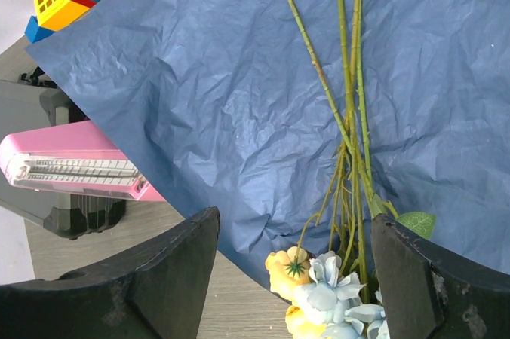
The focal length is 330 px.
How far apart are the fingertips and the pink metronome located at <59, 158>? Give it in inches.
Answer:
11.8 in
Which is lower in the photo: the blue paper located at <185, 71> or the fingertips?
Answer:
The fingertips
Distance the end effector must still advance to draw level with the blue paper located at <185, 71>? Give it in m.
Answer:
0.280 m
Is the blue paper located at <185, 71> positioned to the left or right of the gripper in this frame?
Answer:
Left
